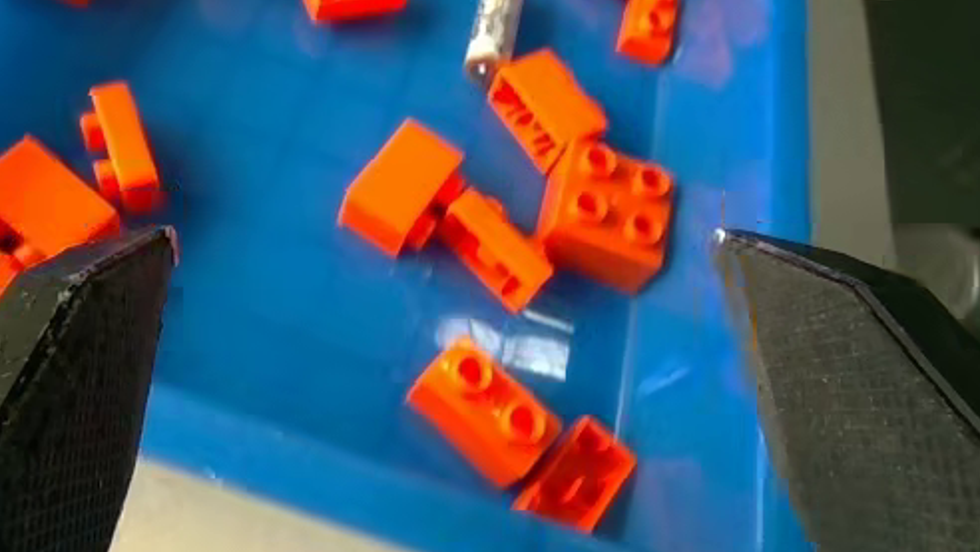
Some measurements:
Operator: What displacement of the orange brick at pixel (475, 401), in camera-frame left/right, up/down and forward/back, would make it coincide with the small silver metal battery at pixel (490, 42)? I need it in millimetres.
Robot: right: 12 mm, up: 87 mm and forward: 58 mm
Operator: Does the orange brick at pixel (475, 401) come in narrower than 37 mm? True or false?
Robot: true
